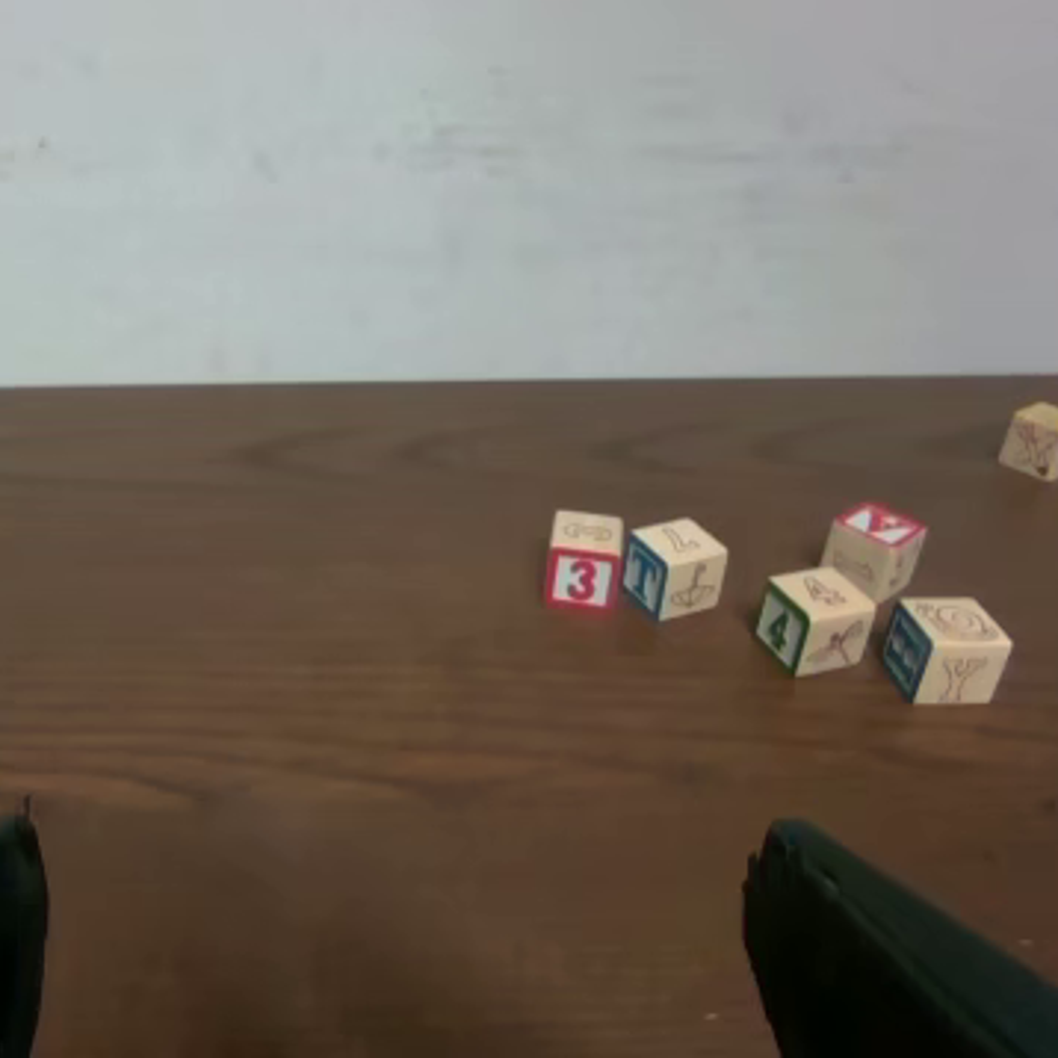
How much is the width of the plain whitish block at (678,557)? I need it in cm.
4.1
